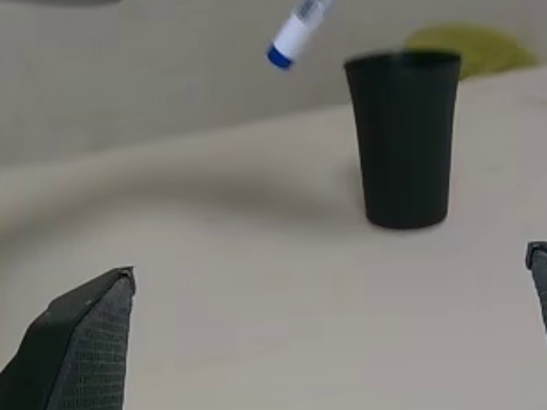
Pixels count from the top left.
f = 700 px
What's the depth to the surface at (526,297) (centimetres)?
42.5
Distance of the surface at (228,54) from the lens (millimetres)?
1150
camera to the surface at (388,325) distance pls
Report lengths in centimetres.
40.8
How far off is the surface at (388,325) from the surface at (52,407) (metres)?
0.337
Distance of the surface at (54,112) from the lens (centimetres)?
108.3
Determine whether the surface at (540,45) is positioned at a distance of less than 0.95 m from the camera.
no
